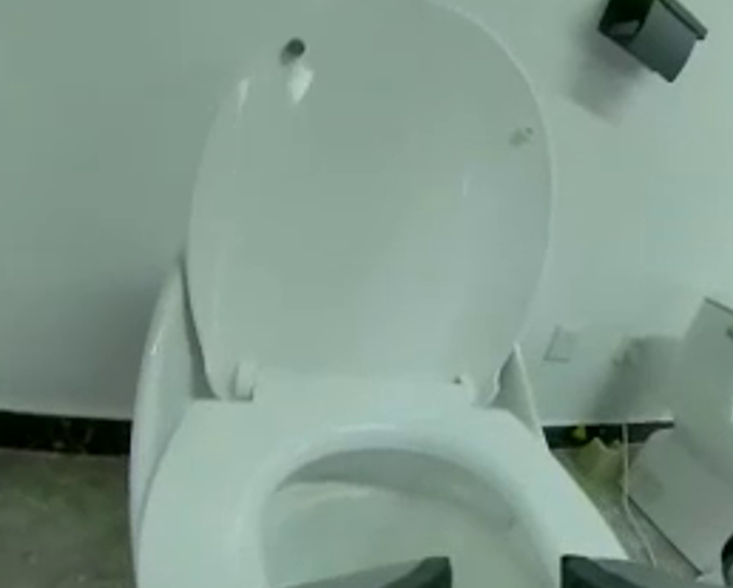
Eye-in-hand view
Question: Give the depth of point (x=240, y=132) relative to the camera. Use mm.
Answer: 383 mm.

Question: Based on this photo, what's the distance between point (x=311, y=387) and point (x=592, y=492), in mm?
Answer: 965 mm.

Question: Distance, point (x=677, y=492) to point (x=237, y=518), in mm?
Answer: 1115 mm.

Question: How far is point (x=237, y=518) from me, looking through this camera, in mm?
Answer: 270 mm.

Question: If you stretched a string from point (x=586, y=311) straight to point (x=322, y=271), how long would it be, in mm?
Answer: 751 mm.

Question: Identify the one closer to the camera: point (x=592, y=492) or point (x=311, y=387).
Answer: Point (x=311, y=387).

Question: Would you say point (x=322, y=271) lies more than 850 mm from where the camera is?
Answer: Nope.

